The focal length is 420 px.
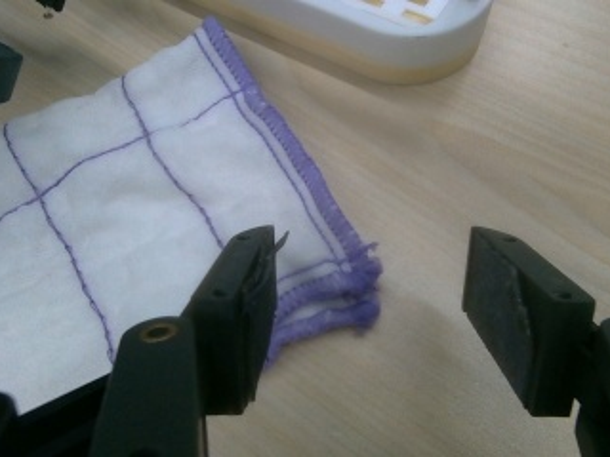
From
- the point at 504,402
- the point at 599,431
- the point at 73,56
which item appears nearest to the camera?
the point at 599,431

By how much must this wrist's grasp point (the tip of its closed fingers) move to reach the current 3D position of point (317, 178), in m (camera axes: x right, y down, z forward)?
(-0.012, -0.027, 0.036)

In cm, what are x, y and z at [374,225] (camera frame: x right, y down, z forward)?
(2.5, -0.1, 14.5)

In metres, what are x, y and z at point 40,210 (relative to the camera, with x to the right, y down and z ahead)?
(-0.100, -0.007, 0.163)

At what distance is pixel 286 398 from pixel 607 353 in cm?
9.0

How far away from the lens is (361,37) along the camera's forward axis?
0.154 m

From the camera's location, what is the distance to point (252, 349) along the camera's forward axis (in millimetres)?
76

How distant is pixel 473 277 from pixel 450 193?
0.058m

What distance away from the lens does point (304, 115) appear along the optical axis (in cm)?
16.7

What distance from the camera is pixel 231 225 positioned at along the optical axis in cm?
14.3

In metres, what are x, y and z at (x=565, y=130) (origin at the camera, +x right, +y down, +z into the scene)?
(0.099, -0.037, 0.150)

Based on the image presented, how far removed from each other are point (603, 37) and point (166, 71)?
0.599 feet

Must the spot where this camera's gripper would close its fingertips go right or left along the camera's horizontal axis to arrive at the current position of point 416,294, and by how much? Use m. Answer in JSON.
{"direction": "right", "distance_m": 0.020}

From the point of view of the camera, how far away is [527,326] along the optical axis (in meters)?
0.072

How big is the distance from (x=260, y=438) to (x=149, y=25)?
0.184 metres

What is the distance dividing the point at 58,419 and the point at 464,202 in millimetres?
129

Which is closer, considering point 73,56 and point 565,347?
point 565,347

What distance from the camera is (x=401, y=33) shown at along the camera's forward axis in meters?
0.146

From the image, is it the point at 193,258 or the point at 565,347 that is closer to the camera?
the point at 565,347

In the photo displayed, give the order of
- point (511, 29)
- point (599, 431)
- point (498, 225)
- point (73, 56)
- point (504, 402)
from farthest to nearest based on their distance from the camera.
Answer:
point (73, 56) → point (511, 29) → point (498, 225) → point (504, 402) → point (599, 431)

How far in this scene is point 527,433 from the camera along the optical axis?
4.48 inches

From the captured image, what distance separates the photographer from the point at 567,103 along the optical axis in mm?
154

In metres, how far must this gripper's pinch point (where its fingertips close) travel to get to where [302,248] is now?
0.031

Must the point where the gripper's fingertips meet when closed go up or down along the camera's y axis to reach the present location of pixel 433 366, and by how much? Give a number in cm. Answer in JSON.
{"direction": "down", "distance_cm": 3.4}

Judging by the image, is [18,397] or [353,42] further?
[353,42]

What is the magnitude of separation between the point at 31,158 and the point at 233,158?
0.280 ft

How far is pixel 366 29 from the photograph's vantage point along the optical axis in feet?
0.494
